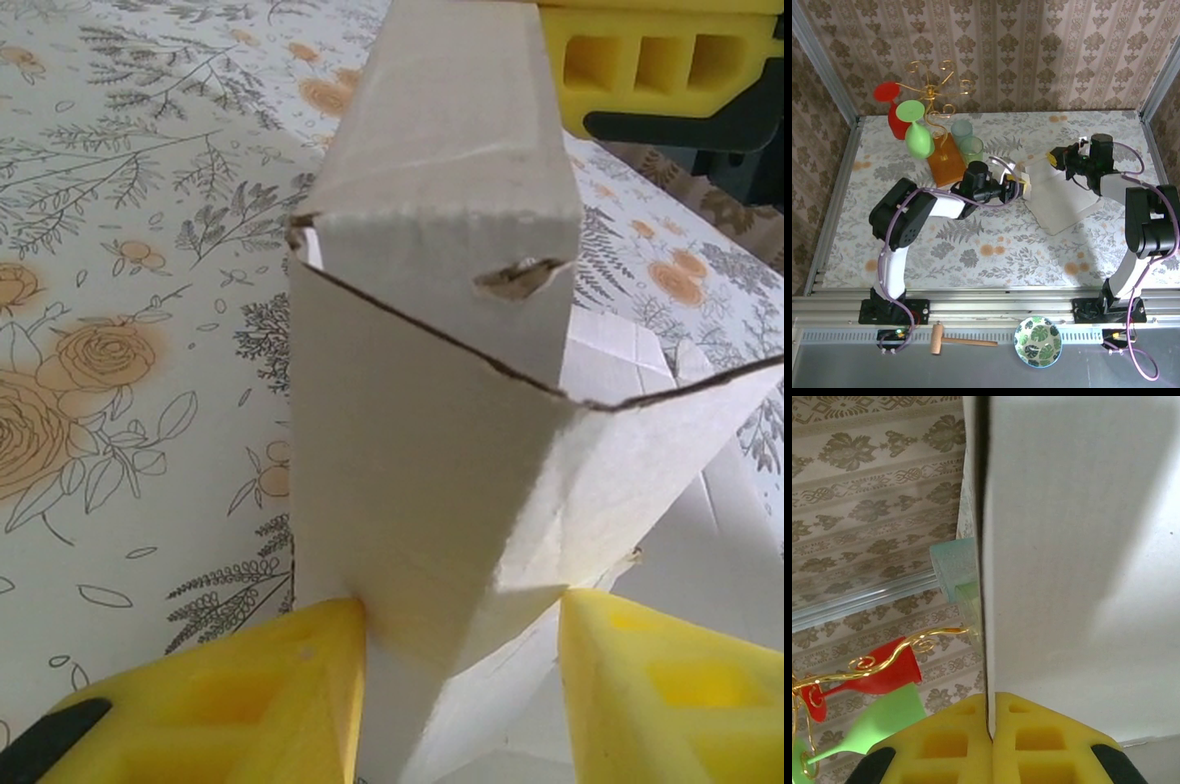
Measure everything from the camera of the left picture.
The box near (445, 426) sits 4.7 cm from the gripper's fingertips.
